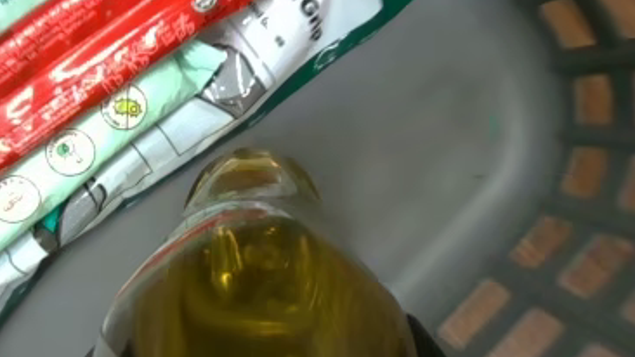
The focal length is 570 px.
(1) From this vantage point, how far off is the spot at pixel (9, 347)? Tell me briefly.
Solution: I'd estimate 177 mm.
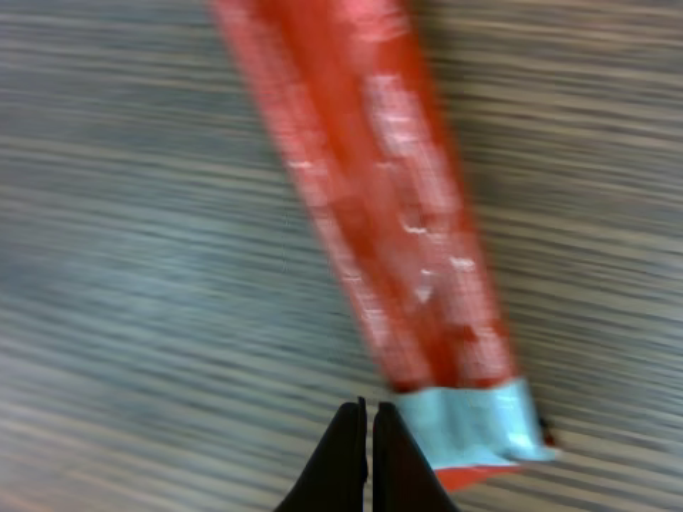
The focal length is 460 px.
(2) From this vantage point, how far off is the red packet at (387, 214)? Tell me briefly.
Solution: I'd estimate 83 mm.
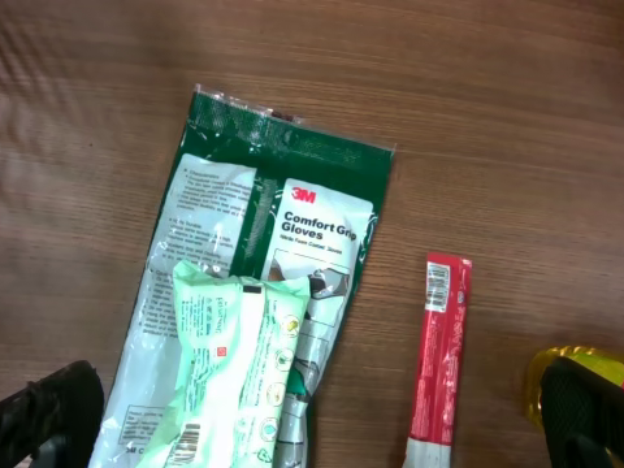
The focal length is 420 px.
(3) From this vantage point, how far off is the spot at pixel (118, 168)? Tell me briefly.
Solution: I'd estimate 280 mm.
